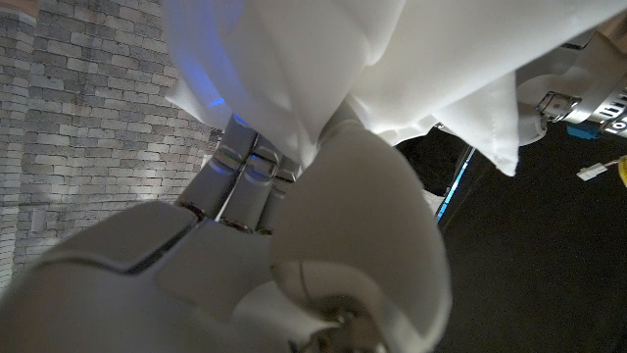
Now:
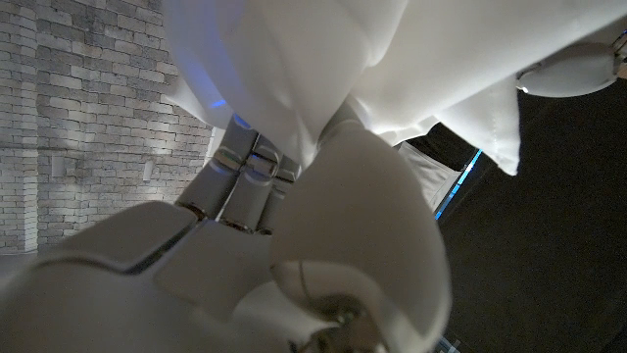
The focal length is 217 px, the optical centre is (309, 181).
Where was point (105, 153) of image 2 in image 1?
[89, 204]
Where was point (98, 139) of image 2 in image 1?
[82, 191]
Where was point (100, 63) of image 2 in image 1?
[89, 120]
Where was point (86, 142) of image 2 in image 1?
[70, 195]
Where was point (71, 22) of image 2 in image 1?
[62, 86]
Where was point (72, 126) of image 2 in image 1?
[56, 180]
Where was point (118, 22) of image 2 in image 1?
[108, 83]
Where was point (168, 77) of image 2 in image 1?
[155, 128]
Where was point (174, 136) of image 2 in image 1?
[161, 181]
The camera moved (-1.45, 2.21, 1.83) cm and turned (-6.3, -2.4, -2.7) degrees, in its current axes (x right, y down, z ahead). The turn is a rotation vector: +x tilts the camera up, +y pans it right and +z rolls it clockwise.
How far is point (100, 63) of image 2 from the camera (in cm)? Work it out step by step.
Same point in image 1: (89, 120)
Lens distortion: small, but non-square pixels can throw off triangulation
Depth by eye ≈ 34.4 cm
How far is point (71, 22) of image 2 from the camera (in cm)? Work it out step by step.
Same point in image 1: (62, 86)
Lens distortion: small, but non-square pixels can throw off triangulation
Depth by eye ≈ 30.4 cm
